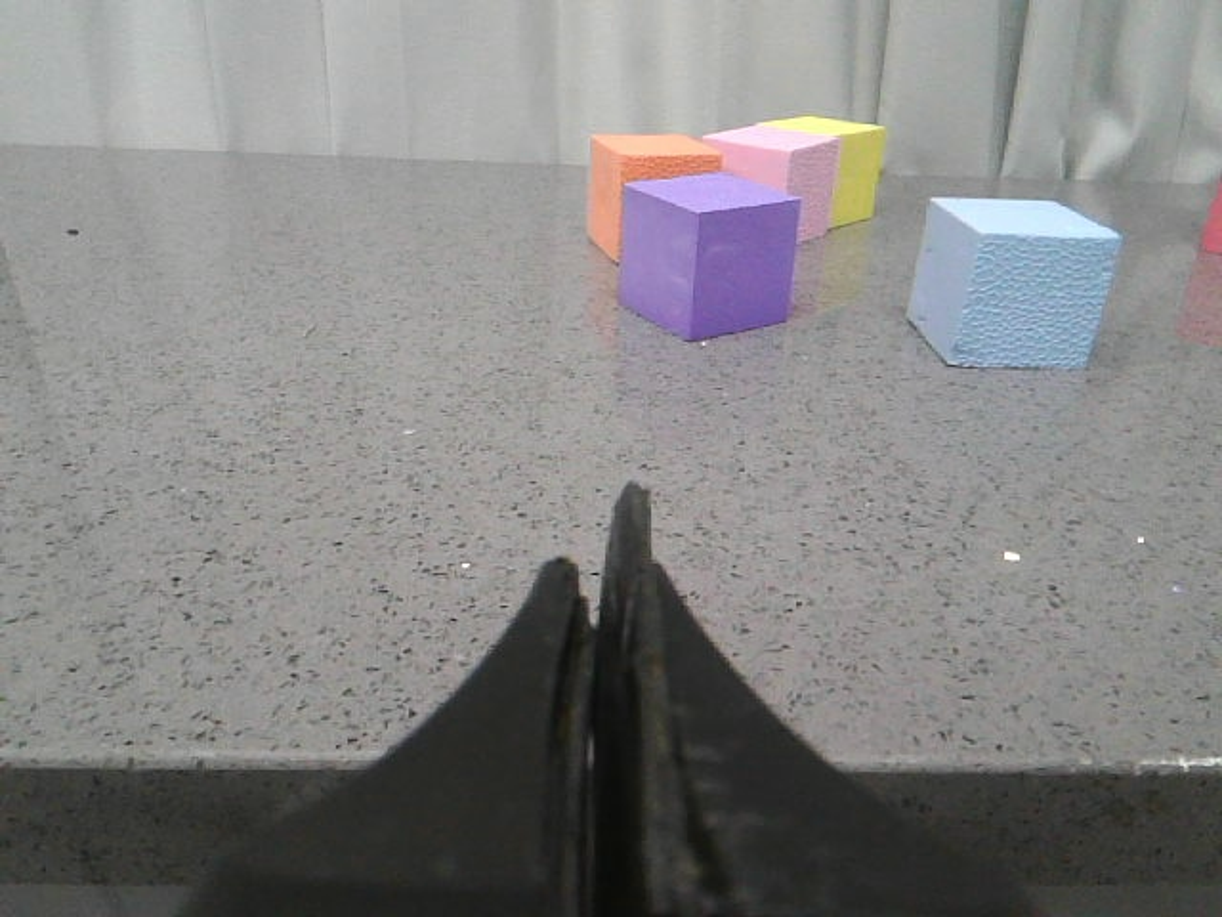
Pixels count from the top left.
Q: If the gripper drifted off the purple cube at pixel column 711, row 239 and ended up over the pebbled blue block at pixel column 1012, row 281, which way did it drift, right or left? Answer in JSON.
A: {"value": "right"}
Q: Is the pebbled blue block at pixel column 1012, row 281 closer to the image's right edge than to its left edge? Answer in JSON.
A: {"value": "yes"}
